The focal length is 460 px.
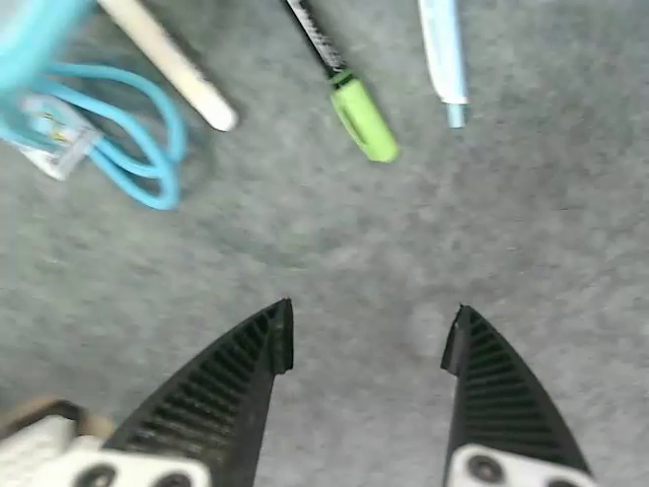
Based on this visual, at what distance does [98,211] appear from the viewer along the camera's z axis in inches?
8.96

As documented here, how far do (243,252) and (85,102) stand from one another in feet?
0.322

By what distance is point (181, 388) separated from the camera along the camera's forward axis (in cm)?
9.5

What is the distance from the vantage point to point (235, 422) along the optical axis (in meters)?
0.089

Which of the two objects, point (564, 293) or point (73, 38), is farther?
point (564, 293)

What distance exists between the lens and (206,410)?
0.090m

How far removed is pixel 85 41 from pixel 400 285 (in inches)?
7.56

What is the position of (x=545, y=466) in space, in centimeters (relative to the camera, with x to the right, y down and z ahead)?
(3.3, 3.5, 7.2)

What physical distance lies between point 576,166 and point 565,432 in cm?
19.2

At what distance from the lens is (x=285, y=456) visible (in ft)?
0.903

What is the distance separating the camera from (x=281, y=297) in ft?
0.811

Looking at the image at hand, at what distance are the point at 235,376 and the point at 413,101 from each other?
0.168 m

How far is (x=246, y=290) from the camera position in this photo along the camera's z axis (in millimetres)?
245

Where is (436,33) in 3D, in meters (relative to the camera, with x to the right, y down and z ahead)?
(0.047, -0.096, 0.211)

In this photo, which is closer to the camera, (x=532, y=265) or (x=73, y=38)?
(x=73, y=38)

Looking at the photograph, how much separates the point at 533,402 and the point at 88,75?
0.218 meters

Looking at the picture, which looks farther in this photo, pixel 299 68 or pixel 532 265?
pixel 532 265

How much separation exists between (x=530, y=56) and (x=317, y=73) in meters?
0.103

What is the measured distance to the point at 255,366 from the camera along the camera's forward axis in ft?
0.348

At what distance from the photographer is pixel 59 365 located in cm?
24.9

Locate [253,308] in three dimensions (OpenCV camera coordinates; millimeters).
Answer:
(-44, 35, 248)
